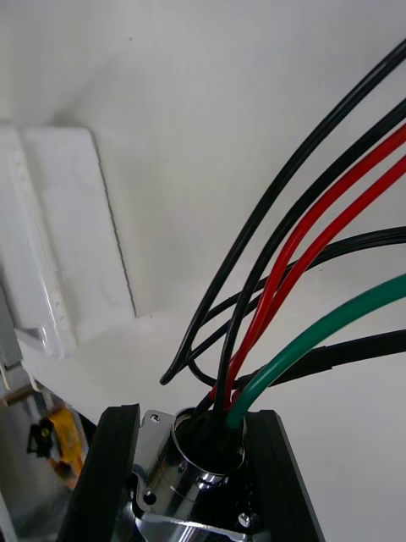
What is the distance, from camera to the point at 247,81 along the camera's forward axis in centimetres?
22.3

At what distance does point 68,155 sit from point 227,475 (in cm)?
34.3

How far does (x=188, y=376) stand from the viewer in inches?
13.98

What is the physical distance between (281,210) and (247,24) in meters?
0.122

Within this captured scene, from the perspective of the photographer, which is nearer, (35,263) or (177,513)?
(177,513)

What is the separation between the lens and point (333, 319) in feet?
0.238

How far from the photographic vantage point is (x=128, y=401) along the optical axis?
1.553 feet

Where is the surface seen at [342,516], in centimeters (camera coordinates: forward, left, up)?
(25.6, -11.1, -19.3)

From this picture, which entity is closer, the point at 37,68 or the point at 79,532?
the point at 79,532

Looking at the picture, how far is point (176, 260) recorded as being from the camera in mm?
322

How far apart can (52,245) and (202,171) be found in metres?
0.174

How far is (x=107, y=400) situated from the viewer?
526 millimetres

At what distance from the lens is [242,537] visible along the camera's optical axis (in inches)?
3.07

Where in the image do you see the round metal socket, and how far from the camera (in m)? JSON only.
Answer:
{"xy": [205, 449], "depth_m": 0.086}

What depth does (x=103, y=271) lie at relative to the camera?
1.220ft

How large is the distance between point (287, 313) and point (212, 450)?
172 mm

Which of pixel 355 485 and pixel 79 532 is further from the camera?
pixel 355 485

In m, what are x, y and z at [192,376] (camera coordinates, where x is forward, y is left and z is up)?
(0.349, 0.008, -0.112)
